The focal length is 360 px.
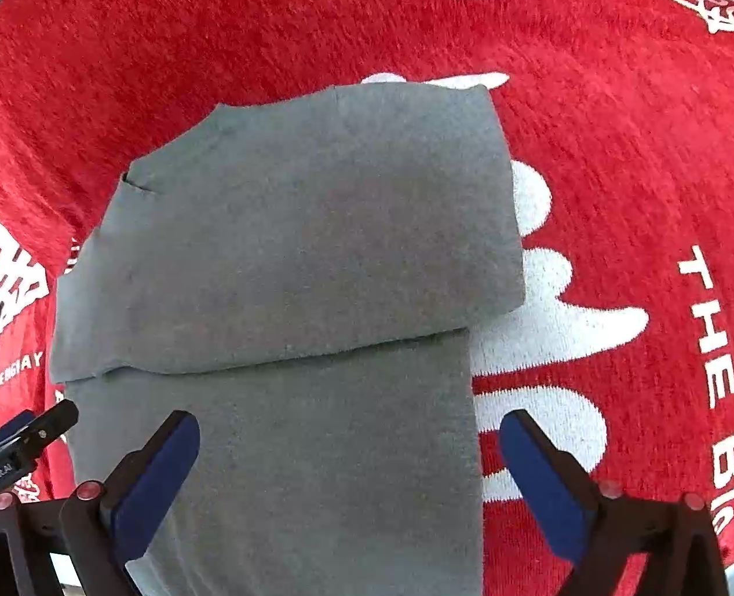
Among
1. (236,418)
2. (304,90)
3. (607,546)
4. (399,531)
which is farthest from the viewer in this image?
(304,90)

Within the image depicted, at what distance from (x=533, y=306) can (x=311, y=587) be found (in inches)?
8.49

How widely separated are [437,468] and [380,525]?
0.154ft

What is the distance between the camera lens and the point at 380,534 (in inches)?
6.55

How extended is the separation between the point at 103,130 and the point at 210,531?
37.5 cm

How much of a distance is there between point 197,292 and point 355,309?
135 mm

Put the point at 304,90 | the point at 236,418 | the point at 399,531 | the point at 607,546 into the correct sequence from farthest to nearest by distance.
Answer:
the point at 304,90 → the point at 236,418 → the point at 399,531 → the point at 607,546

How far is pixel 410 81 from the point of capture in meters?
0.246

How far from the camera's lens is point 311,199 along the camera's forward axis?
0.240 metres

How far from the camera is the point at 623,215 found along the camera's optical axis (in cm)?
17.3

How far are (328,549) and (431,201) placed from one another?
219mm

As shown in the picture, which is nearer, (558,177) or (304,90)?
(558,177)

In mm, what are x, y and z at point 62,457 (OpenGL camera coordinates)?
(-396, -208, -301)

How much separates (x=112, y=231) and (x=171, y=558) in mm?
343

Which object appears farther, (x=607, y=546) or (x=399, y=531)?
(x=399, y=531)

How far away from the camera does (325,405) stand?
0.197 metres

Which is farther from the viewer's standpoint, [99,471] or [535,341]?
[99,471]

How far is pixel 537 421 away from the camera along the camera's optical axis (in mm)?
159

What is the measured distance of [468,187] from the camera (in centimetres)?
20.3

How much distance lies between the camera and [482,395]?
171 mm

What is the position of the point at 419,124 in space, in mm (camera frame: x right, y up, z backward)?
(37, 119, -223)

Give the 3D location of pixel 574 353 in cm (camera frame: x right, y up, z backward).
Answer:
(10.9, -2.8, -16.1)

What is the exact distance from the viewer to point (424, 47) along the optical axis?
0.821ft
